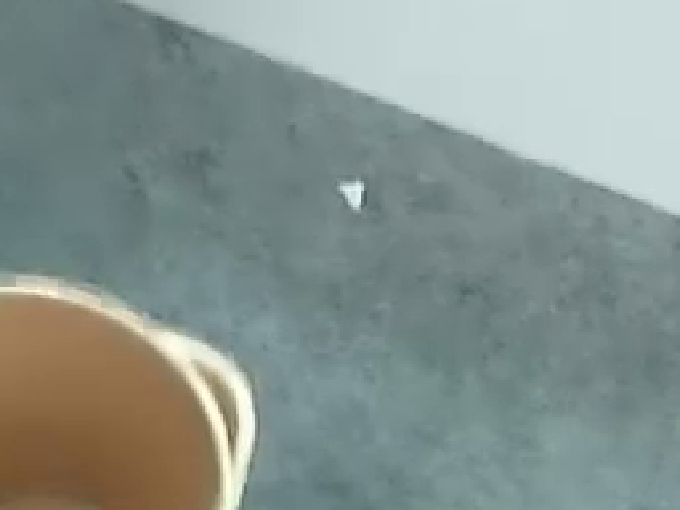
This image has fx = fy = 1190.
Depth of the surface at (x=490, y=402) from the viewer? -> 40.3 cm
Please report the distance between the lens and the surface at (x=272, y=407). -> 38.7 cm
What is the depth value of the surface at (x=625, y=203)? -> 45.8 cm
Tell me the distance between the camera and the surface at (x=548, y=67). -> 43.9 cm
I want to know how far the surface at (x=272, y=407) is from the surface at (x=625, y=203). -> 16.0 cm
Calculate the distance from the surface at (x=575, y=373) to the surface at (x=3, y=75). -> 23.2 cm
